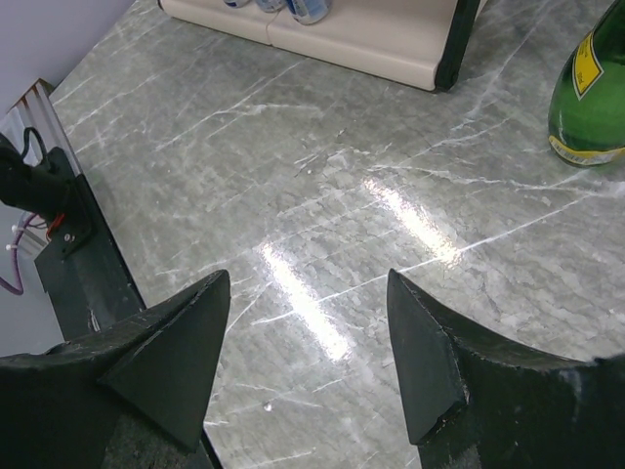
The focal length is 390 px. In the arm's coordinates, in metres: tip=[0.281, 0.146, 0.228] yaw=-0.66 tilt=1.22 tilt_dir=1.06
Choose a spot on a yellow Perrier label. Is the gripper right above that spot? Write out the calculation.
Yellow Perrier label: at (587, 67)
Spot straight below the gripper: (408, 325)
Error right in the picture ~ 0.140 m
Error up in the picture ~ 0.141 m
Picture right, in the arm's axes = (cos(yaw), sin(yaw)) = (cos(-0.66), sin(-0.66)) = (0.790, -0.613)
Picture up, in the arm's axes = (-sin(yaw), cos(yaw)) = (0.613, 0.790)
Move = error right * picture right + error up * picture up = 0.140 * (0.790, -0.613) + 0.141 * (0.613, 0.790) = (0.197, 0.026) m
New position = tip + move = (0.281, 0.146) + (0.197, 0.026) = (0.478, 0.172) m
Length of the move = sqrt(0.197**2 + 0.026**2) = 0.199 m
Lined up (within 0.02 m)? 0.199 >= 0.02, so no
